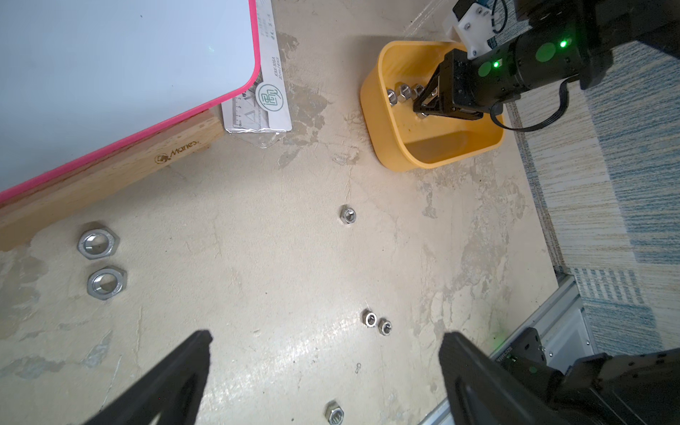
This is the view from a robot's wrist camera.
For the log: distance between the spot at (319,289) and the desktop at pixel (257,258) (centimeters)? Digits only.
=> 8.3
I need to know: is the spot at (128,131) nearer the camera than the spot at (338,392) is?
=> yep
Out of the desktop at pixel (257,258) and the spot at (119,109), which one is the farther away?
=> desktop at pixel (257,258)
Relative to the camera, is the spot at (319,289) farther off than the spot at (480,320)?
=> nope
What is the distance between the camera and the spot at (302,288) (centimeters)? Digits only.
=> 28.2
how far away is the spot at (503,292) from the camera in this shot
Answer in centimeters. Digits only.
=> 45.4
